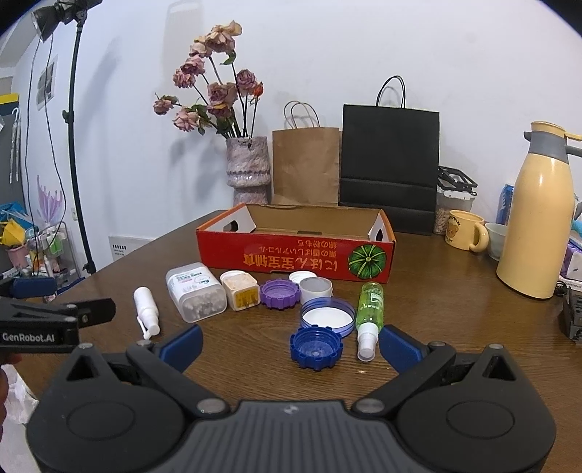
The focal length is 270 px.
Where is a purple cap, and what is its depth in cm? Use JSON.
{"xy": [277, 293], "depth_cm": 36.6}
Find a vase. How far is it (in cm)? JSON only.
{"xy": [247, 156], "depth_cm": 72.1}
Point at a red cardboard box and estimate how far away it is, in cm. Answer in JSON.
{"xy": [348, 243], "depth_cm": 40.1}
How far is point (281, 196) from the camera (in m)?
0.81
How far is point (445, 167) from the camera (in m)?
0.63
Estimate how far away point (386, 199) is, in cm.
65.7
